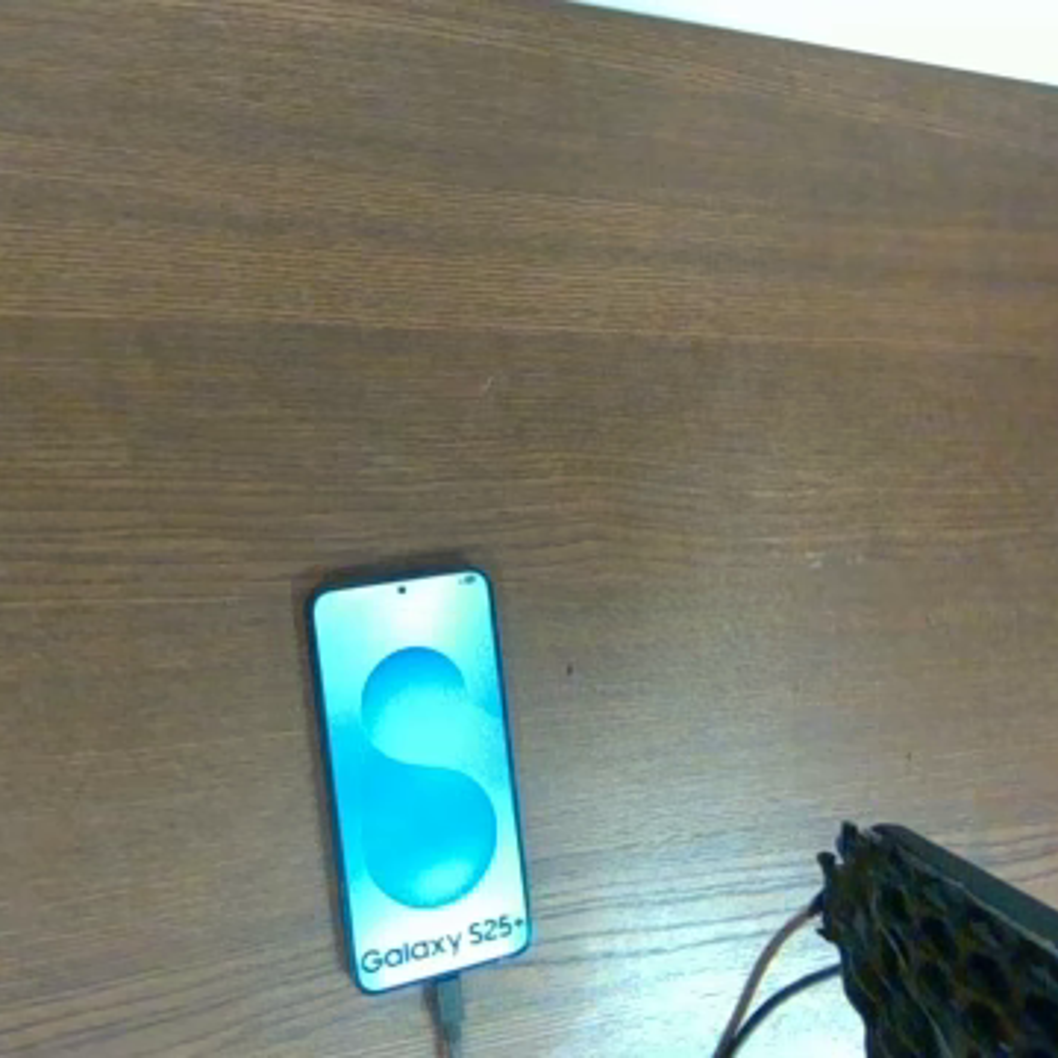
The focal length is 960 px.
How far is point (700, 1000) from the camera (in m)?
0.421
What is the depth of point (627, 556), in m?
0.417
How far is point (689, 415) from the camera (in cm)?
43.0
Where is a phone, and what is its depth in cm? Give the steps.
Location: (404, 633)
Edge pixels: (398, 579), (443, 973)
Span in the image = sqrt((443 - 398)**2 + (973 - 579)**2) = 397 px
True span ~ 15.6 cm
Depth = focal length * true span / span in the image = 960 * 15.6 / 397 = 37.7 cm
